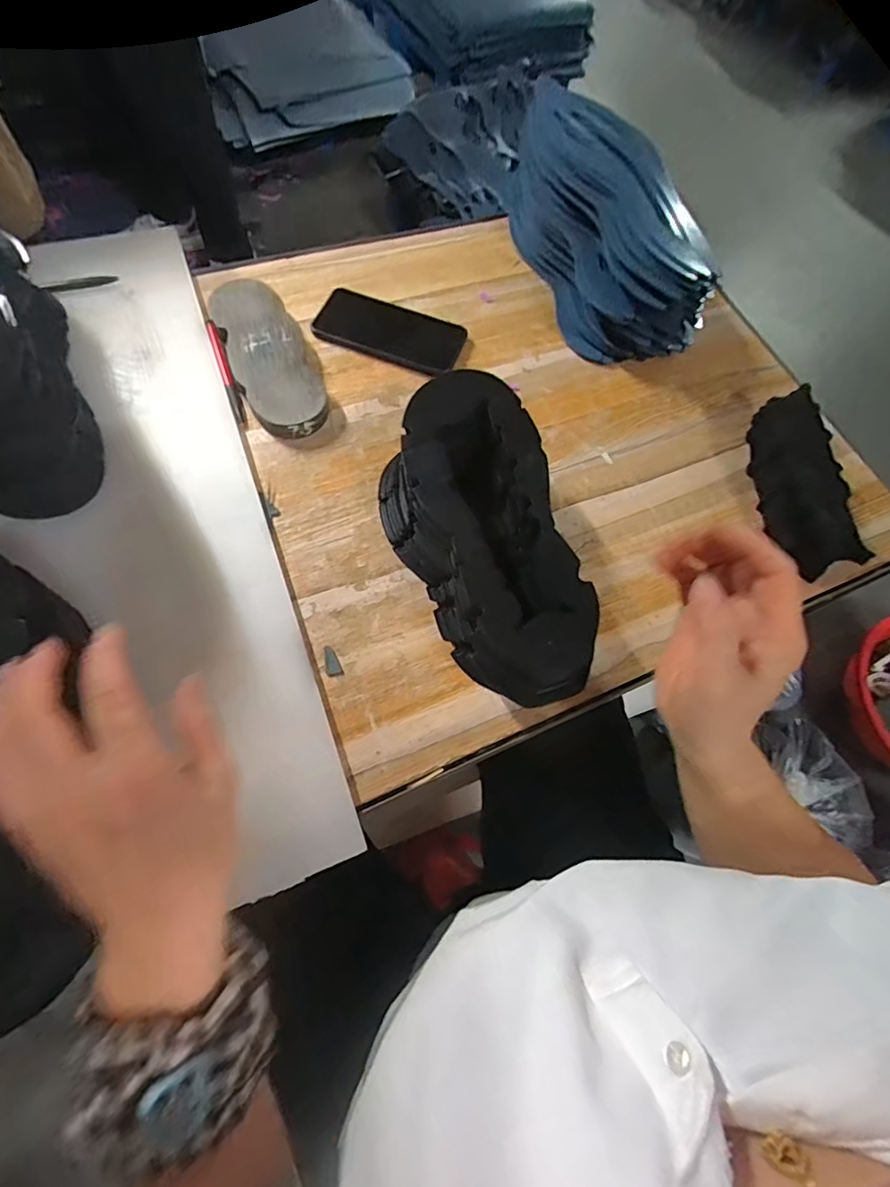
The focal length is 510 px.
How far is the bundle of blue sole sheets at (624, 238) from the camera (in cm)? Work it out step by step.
Edge pixels: (537, 83), (678, 353)
Real size ≈ 34.4 cm
Apparent size = √((678 − 537)² + (353 − 83)²) = 305 px
Distance from the camera = focal length × real size / apparent size = 510 × 34.4 / 305 = 57.5 cm
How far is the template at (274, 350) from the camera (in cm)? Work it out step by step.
Edge pixels: (231, 280), (310, 436)
Real size ≈ 17.9 cm
Apparent size = √((310 − 231)² + (436 − 280)²) = 175 px
Distance from the camera = focal length × real size / apparent size = 510 × 17.9 / 175 = 52.2 cm
